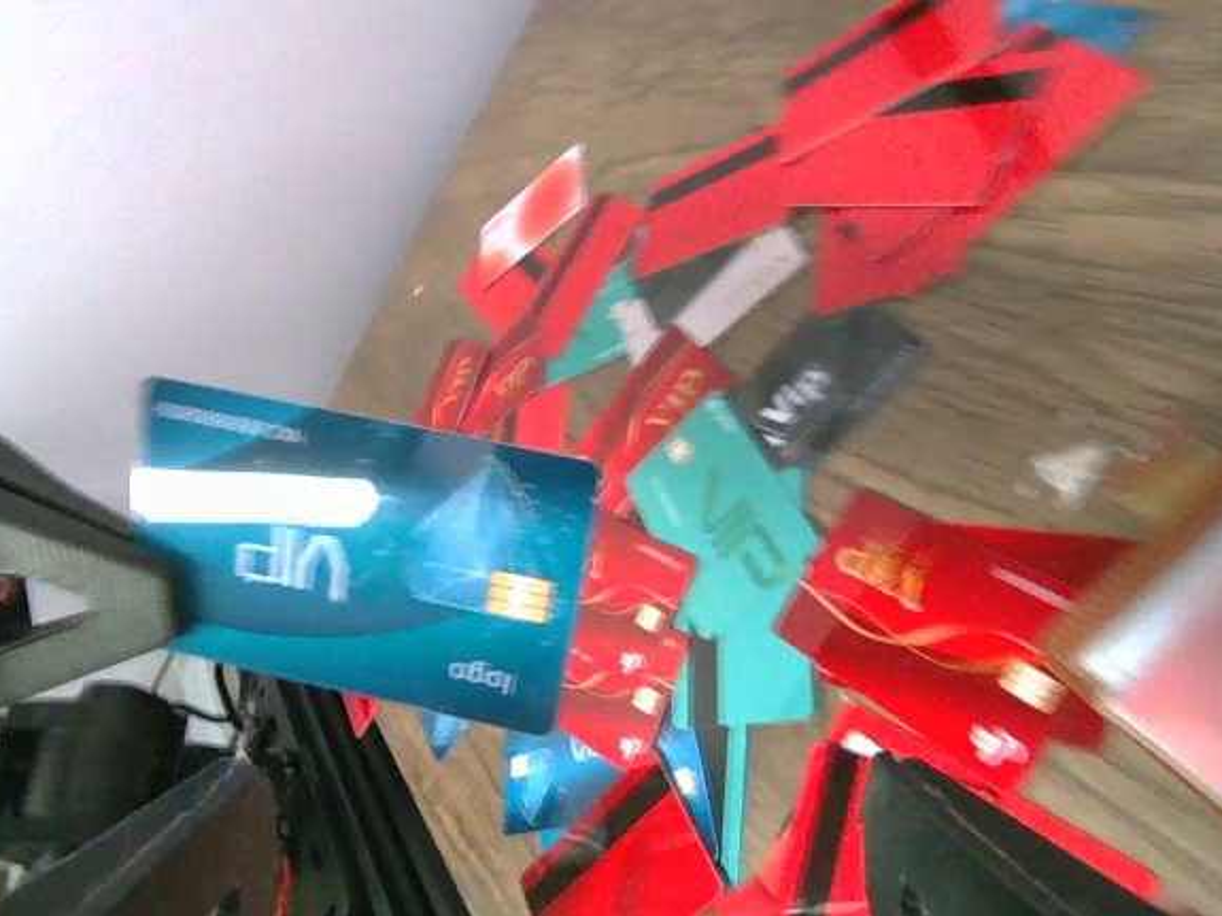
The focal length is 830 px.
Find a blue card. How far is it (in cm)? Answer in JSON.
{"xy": [392, 562], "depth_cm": 14.7}
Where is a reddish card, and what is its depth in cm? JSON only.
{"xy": [636, 579], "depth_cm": 32.3}
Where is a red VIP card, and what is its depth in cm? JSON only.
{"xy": [628, 876], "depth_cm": 28.5}
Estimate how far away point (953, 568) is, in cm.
23.4
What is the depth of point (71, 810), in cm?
36.4
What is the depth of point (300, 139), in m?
0.607
